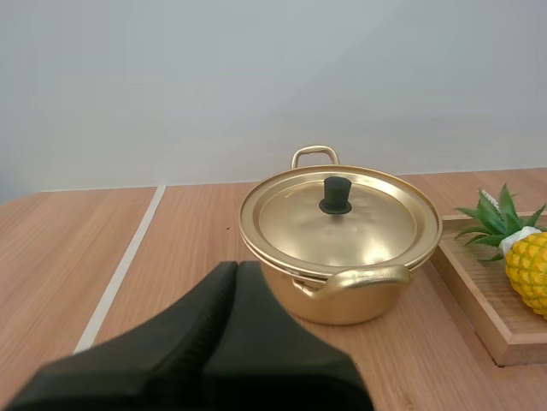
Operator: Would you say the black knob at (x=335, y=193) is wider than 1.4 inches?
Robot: No.
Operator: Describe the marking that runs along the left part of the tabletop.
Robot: It is a straight white stripe.
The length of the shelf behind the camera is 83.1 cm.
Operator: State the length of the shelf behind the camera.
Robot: The shelf behind the camera is 83.1 cm long.
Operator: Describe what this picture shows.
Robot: A gold-coloured lidded pot sits on a wood-grain table beside a wooden tray holding a toy-like pineapple, with dark gripper fingers in the foreground.
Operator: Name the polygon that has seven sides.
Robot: A heptagon
